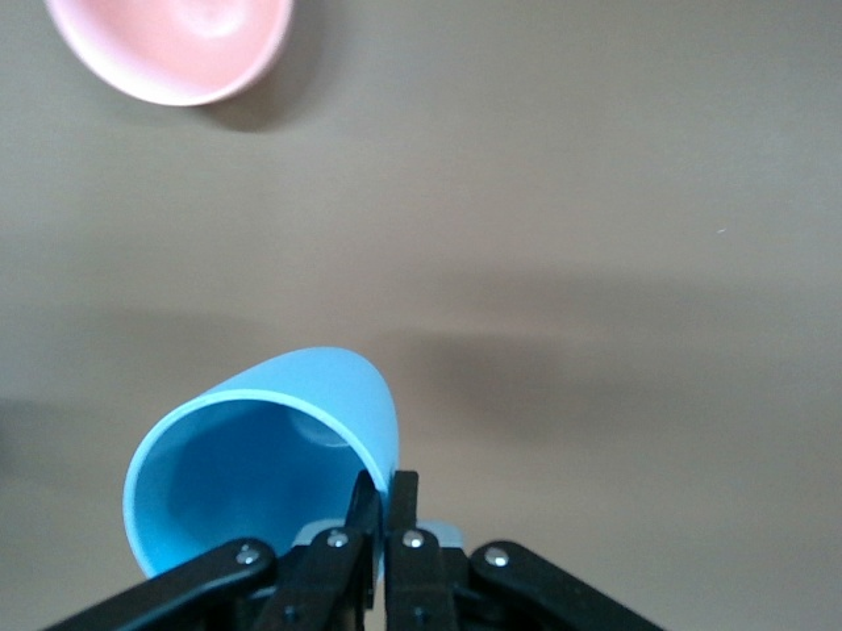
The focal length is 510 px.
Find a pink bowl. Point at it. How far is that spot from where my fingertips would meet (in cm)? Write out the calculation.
Where the fingertips would meet: pixel (390, 502), depth ≈ 16.4 cm
Pink bowl: pixel (171, 46), depth ≈ 31.4 cm
Ahead = object depth − fingertip depth = 31.4 − 16.4 = 15.0 cm
Right of the fingertips ≈ -14.7 cm
Down from the fingertips ≈ -22.9 cm
Distance = √(ahead² + right² + down²) = √(15.0² + (-14.7)² + (-22.9)²) = 31.1 cm
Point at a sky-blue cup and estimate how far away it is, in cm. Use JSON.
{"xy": [270, 454], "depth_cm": 23.0}
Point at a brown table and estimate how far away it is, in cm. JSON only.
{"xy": [632, 237], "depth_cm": 35.9}
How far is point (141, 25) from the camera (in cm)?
30.8
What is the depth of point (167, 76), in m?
0.307
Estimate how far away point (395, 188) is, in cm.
35.4
